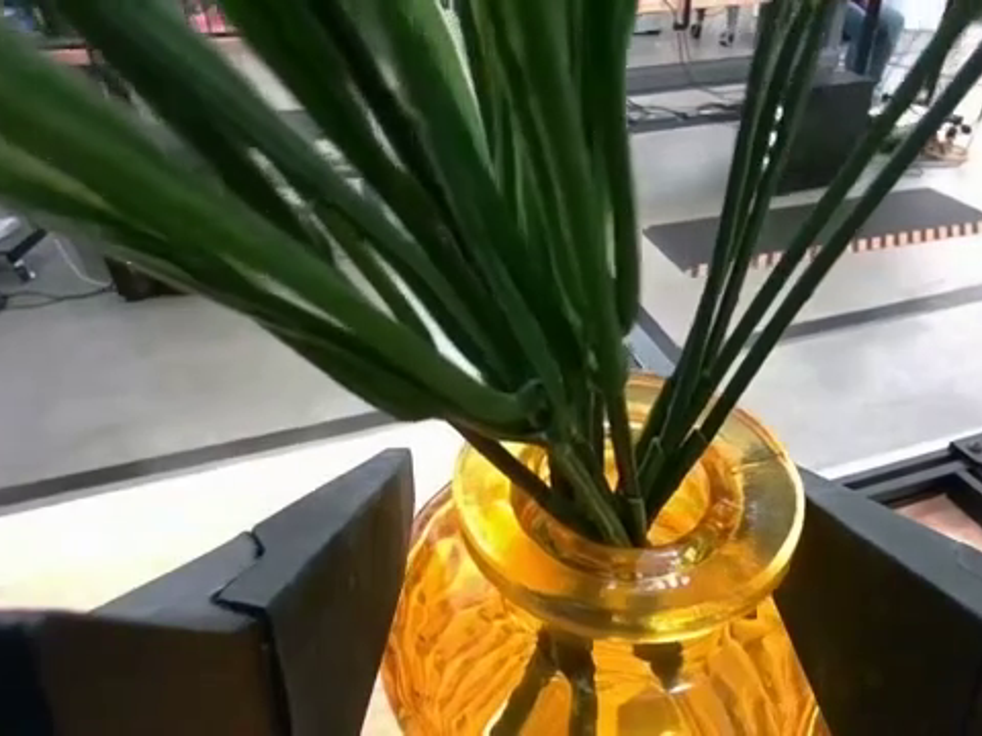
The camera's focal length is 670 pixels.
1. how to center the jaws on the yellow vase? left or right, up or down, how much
left: 0.4 in, down: 0.2 in
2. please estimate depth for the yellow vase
3.5 in
